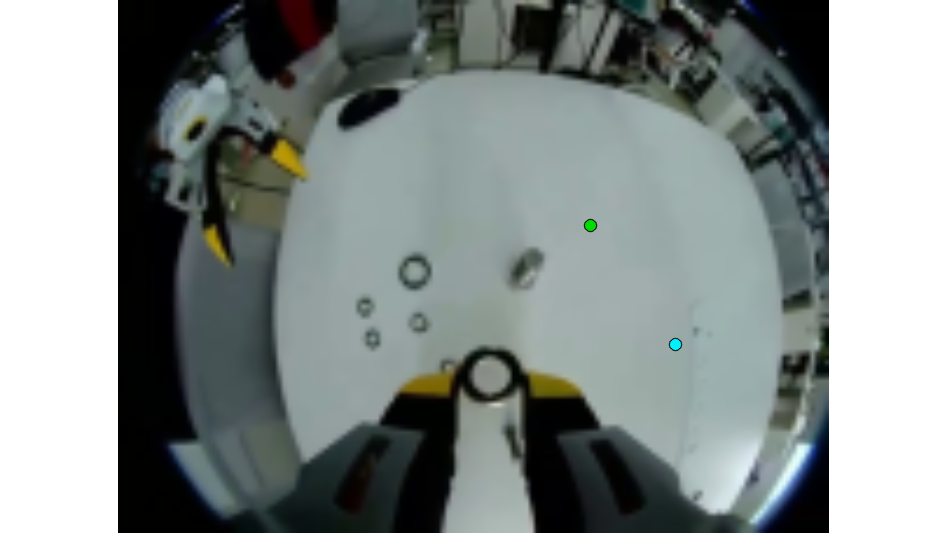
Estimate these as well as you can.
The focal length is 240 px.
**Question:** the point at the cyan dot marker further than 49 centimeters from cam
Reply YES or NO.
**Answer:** NO

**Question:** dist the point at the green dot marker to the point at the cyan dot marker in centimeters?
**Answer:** 19.6 centimeters

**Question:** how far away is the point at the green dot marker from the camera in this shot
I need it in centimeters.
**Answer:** 25.0 centimeters

